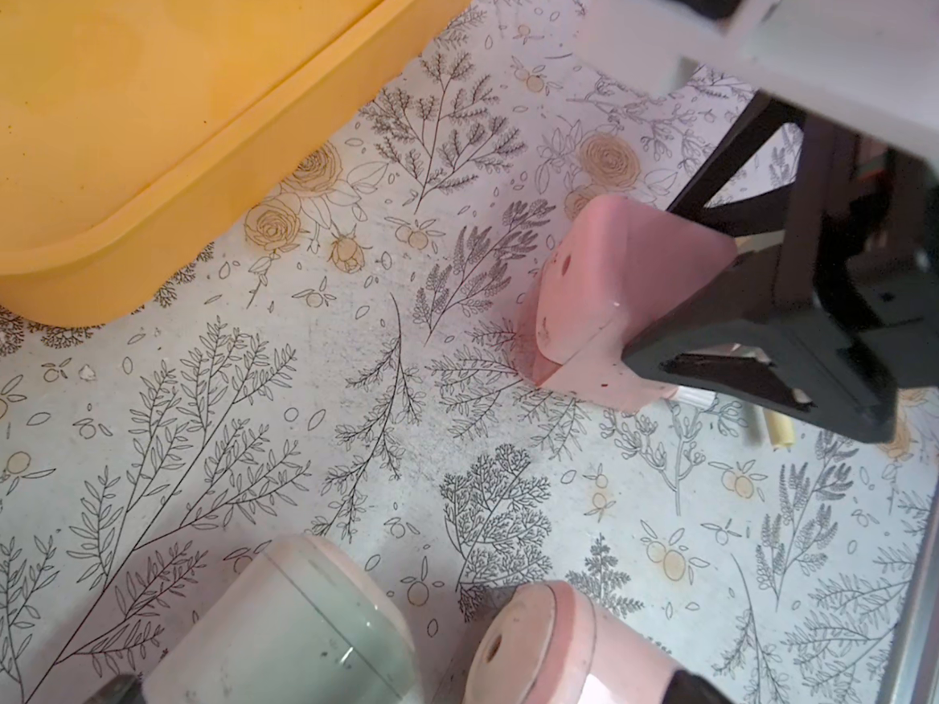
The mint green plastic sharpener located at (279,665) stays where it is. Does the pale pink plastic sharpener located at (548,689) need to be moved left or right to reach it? left
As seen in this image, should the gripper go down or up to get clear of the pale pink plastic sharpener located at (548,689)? up
